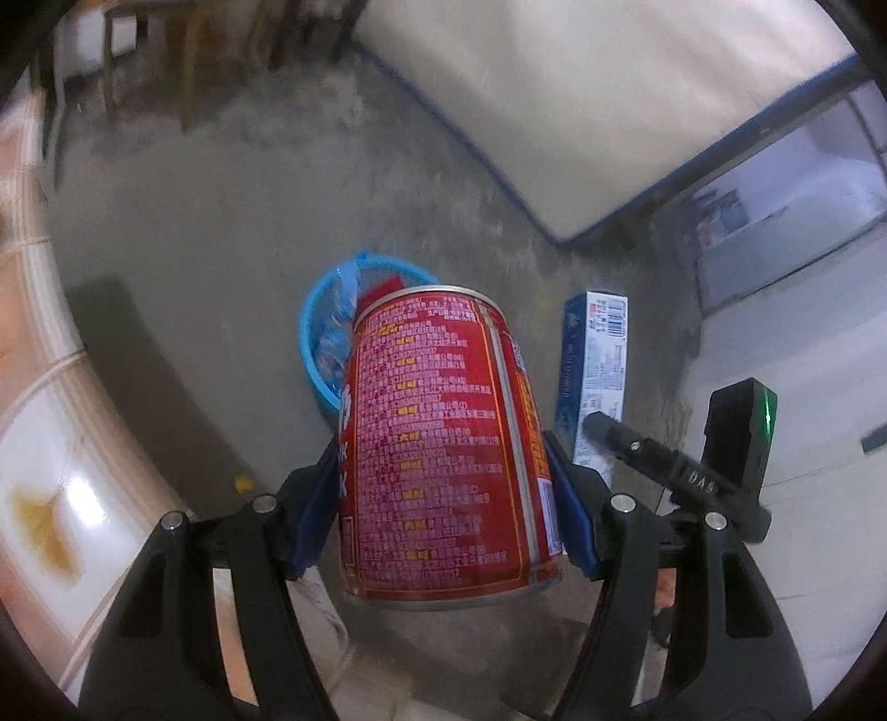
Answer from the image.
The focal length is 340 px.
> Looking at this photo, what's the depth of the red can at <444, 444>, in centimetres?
approx. 8.1 cm
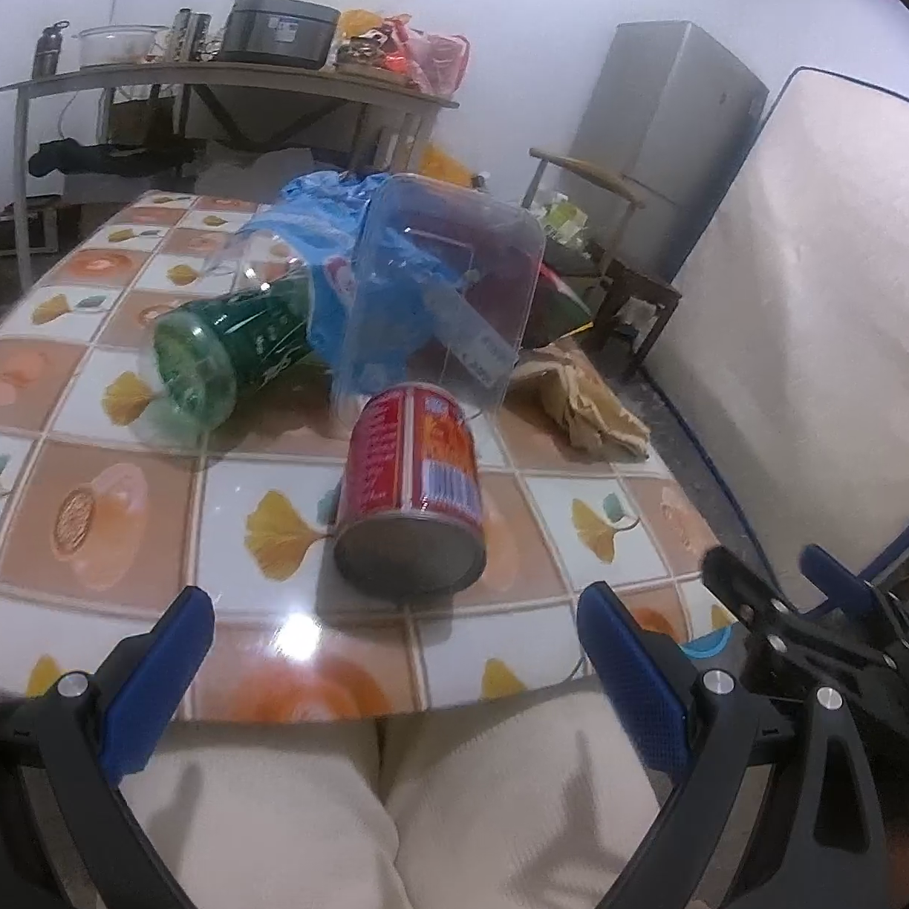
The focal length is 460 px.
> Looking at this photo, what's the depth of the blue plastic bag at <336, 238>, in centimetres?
approx. 22.9 cm
